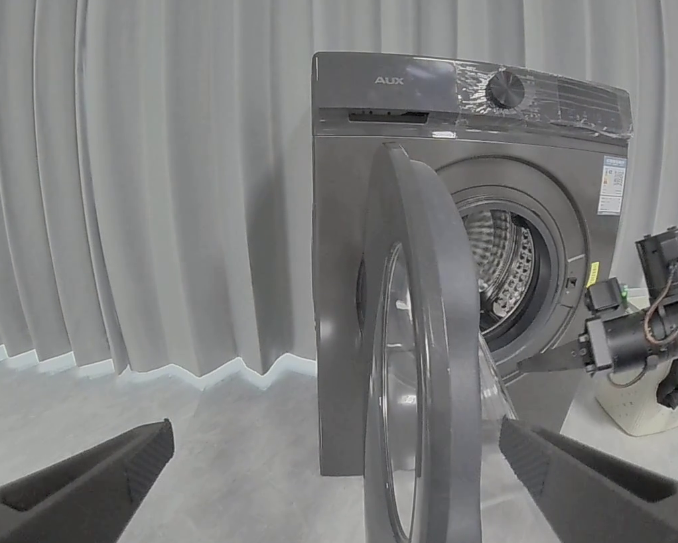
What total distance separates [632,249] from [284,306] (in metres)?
1.302

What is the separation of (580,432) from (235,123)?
125.9 cm

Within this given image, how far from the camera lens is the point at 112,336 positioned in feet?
3.224

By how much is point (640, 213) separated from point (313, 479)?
4.568 feet

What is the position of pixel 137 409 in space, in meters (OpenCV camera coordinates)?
(-0.597, 0.417, 0.914)

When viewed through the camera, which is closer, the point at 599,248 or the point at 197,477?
the point at 599,248

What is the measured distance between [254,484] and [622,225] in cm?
136.3

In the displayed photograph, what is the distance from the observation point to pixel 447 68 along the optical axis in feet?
1.539

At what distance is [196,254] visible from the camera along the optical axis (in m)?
0.943

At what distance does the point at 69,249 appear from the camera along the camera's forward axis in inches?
36.14

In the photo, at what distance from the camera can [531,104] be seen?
48.6 centimetres

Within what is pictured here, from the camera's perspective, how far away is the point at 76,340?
1009 millimetres

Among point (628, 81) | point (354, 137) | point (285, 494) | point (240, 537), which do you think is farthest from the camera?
point (628, 81)

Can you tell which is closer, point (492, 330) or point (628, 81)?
point (492, 330)

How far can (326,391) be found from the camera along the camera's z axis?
2.111 feet

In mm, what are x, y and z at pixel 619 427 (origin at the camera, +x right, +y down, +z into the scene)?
(808, 459, 799)

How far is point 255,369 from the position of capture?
1.102 m
